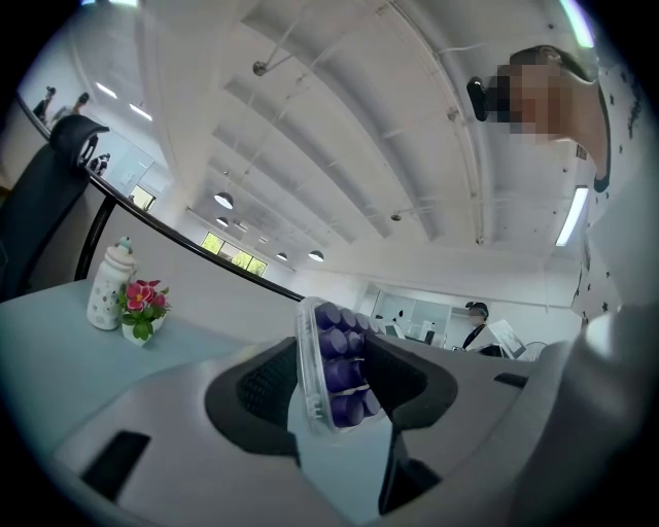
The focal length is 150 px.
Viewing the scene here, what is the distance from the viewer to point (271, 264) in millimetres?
6622

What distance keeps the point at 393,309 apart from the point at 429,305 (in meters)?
1.273

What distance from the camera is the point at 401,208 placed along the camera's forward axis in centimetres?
337.7

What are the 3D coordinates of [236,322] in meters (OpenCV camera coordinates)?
(-0.359, 0.236, 0.520)

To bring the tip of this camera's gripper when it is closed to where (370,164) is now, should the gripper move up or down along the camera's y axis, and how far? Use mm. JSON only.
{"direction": "up", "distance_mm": 1914}

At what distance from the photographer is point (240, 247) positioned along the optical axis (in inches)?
230.28

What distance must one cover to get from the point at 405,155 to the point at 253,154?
3514mm

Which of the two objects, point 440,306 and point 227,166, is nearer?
point 227,166

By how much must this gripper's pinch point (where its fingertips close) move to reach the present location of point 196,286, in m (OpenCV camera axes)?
(-0.467, 0.034, 0.323)

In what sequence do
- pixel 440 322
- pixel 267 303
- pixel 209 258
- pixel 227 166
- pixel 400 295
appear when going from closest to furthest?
pixel 209 258 < pixel 267 303 < pixel 227 166 < pixel 440 322 < pixel 400 295

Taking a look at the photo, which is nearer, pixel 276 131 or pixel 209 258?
pixel 209 258

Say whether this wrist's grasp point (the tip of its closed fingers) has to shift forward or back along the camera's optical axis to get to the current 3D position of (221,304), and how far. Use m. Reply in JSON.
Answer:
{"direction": "forward", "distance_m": 0.379}

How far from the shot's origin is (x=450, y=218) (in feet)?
9.298

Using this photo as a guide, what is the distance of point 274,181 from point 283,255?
3.355 m

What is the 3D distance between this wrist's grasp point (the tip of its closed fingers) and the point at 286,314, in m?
0.616

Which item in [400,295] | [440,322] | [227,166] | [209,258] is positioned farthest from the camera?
[400,295]

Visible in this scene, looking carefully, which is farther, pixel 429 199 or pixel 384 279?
pixel 384 279

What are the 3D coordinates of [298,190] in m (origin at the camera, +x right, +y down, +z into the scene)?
(-0.927, -2.017, 4.193)

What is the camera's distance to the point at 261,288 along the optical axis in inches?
23.15

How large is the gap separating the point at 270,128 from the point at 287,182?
63.69 inches

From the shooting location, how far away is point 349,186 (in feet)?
11.398

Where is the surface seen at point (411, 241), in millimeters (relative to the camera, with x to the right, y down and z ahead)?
(2279, -558, 4082)

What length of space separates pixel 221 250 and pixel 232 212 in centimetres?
160.2

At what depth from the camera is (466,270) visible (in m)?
2.782

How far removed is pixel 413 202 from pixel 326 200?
230.4cm

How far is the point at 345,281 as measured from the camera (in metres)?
5.202

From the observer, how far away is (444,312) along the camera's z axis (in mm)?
4111
